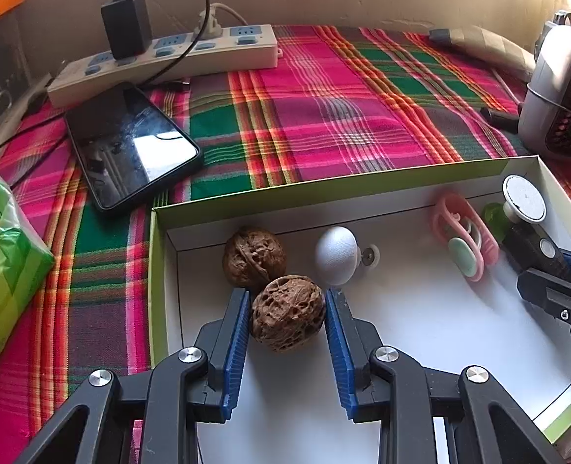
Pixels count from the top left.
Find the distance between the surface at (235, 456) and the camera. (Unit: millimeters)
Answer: about 94mm
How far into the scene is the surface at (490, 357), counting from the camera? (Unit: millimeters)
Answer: about 115mm
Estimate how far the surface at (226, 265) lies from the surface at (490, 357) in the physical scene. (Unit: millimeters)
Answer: about 135mm
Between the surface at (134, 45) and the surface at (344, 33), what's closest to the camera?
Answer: the surface at (134, 45)
